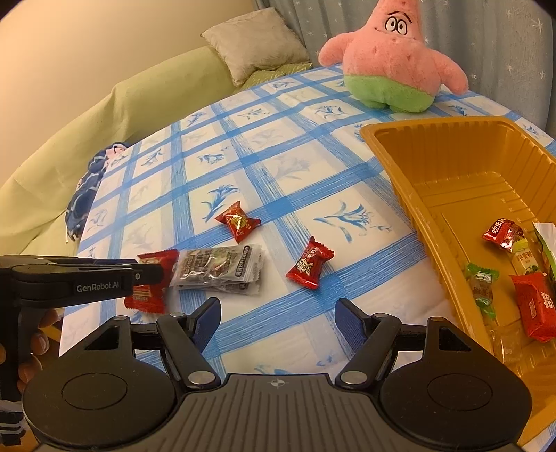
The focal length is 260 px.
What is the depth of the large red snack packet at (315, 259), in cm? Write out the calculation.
Real size ≈ 3.7 cm
Edge pixels: (300, 284), (324, 246)
Size in the image = √((324 − 300)² + (284 − 246)²) = 45 px
Distance = focal length × real size ÷ size in the image = 260 × 3.7 ÷ 45 = 21.4 cm
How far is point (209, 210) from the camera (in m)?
0.313
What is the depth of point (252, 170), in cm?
34.7
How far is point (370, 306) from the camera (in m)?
0.189
